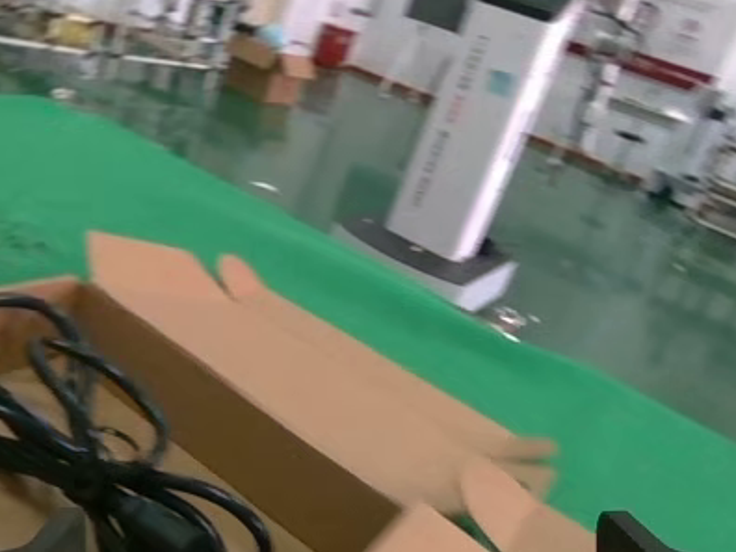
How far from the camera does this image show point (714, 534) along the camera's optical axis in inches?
21.14

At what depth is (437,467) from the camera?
43.4 cm

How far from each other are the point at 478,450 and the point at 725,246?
5662 millimetres

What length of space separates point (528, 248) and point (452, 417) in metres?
3.514

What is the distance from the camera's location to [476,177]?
243.9 cm

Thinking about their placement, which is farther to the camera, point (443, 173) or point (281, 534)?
point (443, 173)

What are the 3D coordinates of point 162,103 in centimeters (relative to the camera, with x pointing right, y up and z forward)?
(-124.0, 104.5, 424.2)

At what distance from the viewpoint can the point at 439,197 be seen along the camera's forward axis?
2499 millimetres

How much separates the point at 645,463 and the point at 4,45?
467.4cm

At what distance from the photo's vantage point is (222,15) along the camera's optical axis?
5.202 metres

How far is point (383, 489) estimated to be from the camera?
0.360 metres

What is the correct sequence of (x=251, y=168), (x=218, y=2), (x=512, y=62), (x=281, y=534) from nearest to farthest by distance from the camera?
(x=281, y=534) < (x=512, y=62) < (x=251, y=168) < (x=218, y=2)

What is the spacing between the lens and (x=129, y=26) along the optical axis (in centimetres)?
479.6

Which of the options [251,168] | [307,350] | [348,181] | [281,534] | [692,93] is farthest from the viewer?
[692,93]

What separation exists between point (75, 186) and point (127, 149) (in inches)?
6.67

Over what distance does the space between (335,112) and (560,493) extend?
5239 millimetres

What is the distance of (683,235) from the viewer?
5.421 metres

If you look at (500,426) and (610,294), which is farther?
(610,294)

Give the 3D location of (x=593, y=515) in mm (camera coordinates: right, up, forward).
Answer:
(146, -156, 505)

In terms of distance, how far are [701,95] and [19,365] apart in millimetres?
6018

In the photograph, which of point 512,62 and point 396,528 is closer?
point 396,528

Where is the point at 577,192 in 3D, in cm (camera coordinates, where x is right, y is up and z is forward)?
(152.2, 62.4, 552.0)

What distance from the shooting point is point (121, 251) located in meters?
0.483
